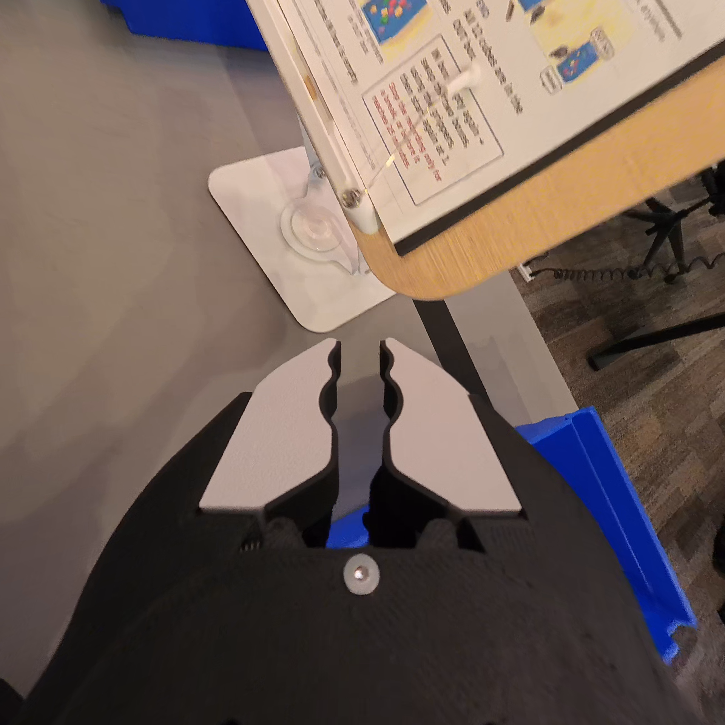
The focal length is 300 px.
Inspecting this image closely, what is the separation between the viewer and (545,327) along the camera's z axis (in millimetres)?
1515

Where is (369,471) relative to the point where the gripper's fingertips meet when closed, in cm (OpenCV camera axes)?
(0.7, 12.3, 17.7)

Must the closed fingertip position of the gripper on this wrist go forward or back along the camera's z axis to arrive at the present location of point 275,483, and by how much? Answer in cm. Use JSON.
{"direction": "back", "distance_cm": 7.6}

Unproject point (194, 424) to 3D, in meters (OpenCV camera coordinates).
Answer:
(-0.154, 0.057, 0.279)

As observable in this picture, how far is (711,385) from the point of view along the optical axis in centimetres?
187.3

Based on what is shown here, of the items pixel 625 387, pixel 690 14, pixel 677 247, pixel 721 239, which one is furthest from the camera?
pixel 721 239

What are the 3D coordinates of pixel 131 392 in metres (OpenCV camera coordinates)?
(-0.204, 0.027, 0.269)

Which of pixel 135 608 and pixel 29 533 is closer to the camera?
pixel 135 608

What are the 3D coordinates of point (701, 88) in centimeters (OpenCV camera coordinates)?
(15.0, -12.1, 13.4)

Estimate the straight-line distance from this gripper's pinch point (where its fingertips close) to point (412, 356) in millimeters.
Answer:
36

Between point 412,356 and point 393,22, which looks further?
point 393,22

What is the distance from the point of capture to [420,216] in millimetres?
181

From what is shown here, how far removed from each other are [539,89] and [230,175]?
0.32 m

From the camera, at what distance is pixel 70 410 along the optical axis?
9.93 inches

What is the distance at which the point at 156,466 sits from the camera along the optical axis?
262 mm

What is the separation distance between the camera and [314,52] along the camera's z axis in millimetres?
199

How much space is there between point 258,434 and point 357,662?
0.170 ft

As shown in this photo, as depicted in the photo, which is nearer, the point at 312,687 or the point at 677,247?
the point at 312,687

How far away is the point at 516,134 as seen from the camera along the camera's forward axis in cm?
16.3

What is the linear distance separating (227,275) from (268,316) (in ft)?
0.20

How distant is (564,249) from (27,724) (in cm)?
217.5

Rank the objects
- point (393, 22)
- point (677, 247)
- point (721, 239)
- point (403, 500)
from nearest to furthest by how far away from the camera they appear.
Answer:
point (403, 500) → point (393, 22) → point (677, 247) → point (721, 239)

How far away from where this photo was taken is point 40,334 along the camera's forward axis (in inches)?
10.18

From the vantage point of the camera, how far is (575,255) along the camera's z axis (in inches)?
68.74

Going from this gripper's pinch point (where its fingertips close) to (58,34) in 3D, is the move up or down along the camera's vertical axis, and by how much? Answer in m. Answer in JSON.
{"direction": "up", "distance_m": 0.348}

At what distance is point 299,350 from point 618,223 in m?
2.56
